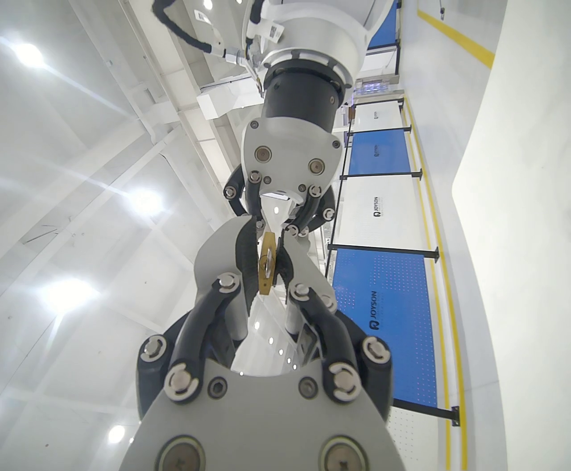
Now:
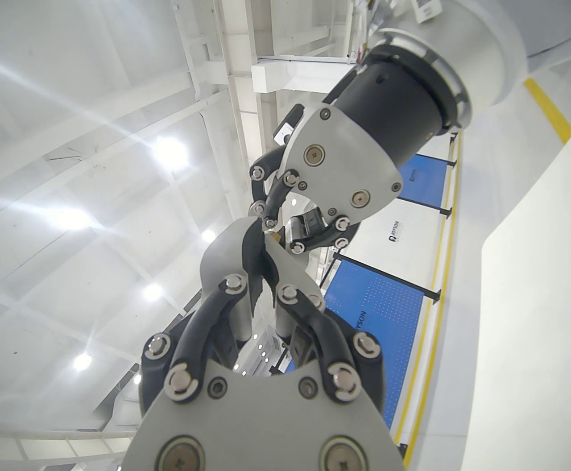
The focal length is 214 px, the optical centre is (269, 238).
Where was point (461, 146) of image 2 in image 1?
[411, 111]
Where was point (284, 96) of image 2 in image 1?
[235, 115]
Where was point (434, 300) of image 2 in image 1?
[435, 259]
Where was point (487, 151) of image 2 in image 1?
[435, 108]
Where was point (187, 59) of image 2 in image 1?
[134, 108]
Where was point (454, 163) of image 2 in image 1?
[409, 128]
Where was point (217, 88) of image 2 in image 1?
[171, 127]
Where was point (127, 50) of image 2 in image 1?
[74, 115]
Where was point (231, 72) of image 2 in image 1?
[179, 108]
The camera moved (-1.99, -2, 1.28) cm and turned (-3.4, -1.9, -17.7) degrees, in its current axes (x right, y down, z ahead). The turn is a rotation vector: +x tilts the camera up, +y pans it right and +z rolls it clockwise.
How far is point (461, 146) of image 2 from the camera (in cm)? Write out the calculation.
Match in image 1: (411, 111)
Lens distortion: too large to triangulate
Estimated depth ≈ 378.9 cm
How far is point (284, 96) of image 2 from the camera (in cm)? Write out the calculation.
Match in image 1: (235, 115)
Lens distortion: small
Without the rotation = (235, 115) rotated by (3.4, 1.9, 17.7) degrees = (283, 94)
Shift in y = 94 − 96 = -2 px, too small to triangulate
Estimated depth ≈ 763.4 cm
